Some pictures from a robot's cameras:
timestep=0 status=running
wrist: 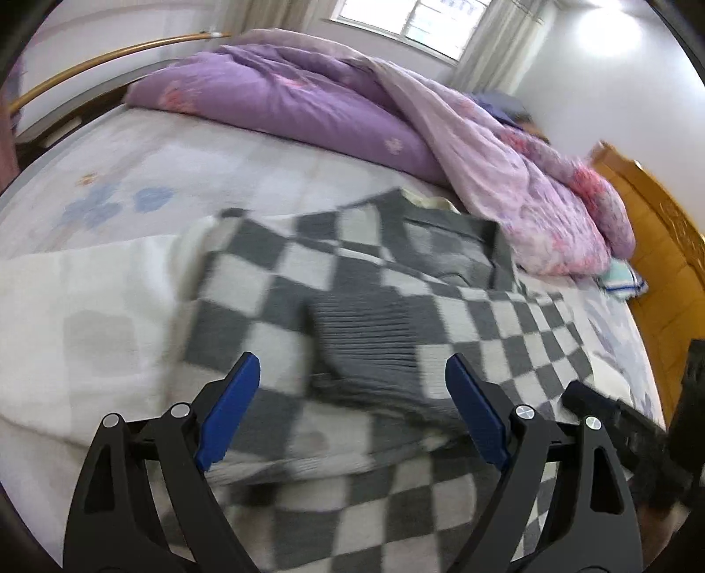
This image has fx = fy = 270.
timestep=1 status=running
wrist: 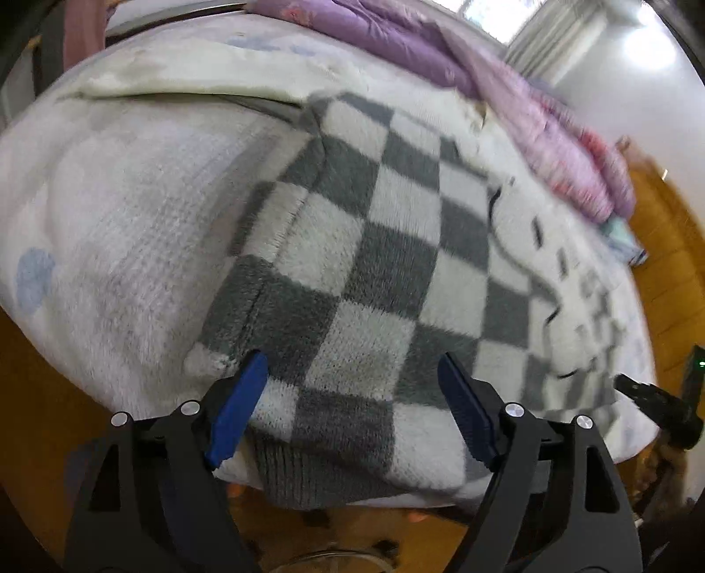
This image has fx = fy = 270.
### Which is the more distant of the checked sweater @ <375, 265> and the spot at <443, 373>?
The checked sweater @ <375, 265>.

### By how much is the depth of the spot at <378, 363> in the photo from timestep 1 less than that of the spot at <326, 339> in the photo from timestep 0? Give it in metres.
0.037 m.

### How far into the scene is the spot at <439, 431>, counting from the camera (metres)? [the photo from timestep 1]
0.126 m.

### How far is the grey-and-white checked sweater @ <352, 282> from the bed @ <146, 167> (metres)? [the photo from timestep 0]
0.374 m.

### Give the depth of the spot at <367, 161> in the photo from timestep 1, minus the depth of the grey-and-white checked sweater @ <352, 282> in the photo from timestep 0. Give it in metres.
-0.057 m.

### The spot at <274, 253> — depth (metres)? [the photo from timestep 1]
0.116 m.

